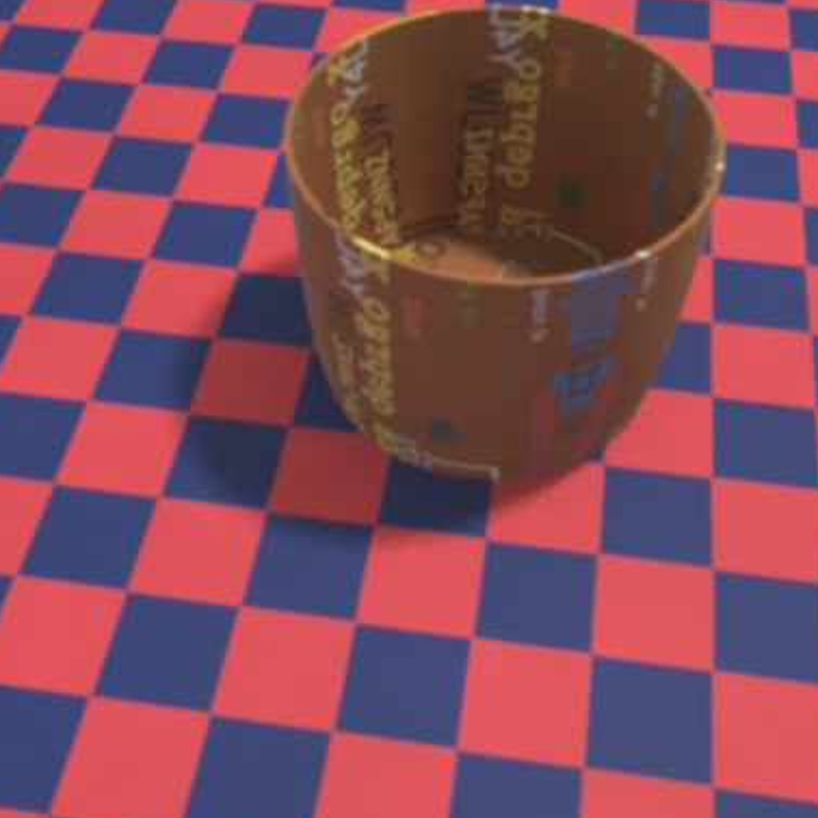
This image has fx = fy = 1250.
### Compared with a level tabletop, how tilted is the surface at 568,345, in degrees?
89°

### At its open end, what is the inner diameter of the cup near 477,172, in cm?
9.1 cm

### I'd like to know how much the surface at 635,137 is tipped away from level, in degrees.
88°

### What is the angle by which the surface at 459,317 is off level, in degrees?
89°

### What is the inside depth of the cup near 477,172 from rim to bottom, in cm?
6.7 cm

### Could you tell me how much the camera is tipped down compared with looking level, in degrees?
51°

